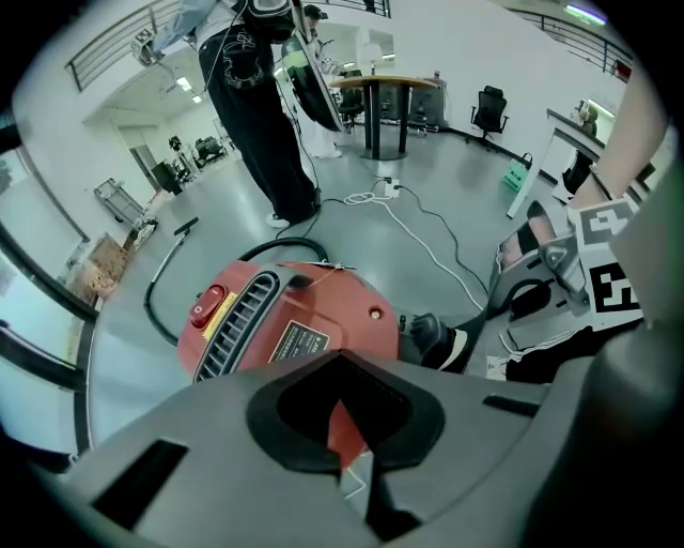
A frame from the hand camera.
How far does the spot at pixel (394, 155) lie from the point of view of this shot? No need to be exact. 60 in
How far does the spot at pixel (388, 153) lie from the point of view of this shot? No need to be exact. 62 in
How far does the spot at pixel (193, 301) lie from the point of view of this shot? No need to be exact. 27 in
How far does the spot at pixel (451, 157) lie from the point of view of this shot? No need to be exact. 59 in
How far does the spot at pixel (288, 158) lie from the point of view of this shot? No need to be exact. 27 in
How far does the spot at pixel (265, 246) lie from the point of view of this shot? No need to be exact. 31 in
